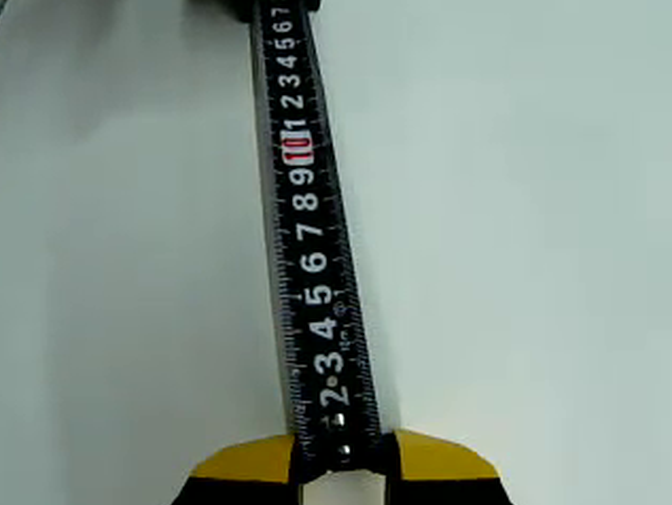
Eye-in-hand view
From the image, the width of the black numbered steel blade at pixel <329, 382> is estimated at 2.1 cm.
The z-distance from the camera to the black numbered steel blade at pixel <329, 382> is 10.8 cm.
